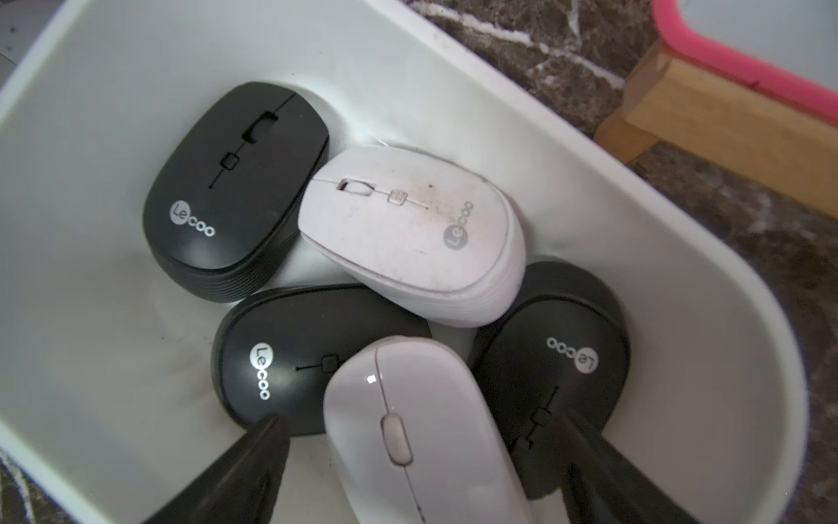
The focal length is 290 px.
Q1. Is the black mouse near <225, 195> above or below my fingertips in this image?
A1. Above.

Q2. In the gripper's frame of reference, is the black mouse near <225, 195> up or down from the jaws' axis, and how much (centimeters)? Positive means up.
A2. 6

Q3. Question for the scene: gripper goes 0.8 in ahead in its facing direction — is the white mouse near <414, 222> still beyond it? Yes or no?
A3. Yes.

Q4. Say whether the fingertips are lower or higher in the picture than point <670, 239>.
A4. Lower.

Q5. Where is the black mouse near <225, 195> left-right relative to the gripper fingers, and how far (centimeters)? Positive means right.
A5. -8

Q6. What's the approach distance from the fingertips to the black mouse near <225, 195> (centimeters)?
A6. 6

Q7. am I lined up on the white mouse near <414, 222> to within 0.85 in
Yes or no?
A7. No.

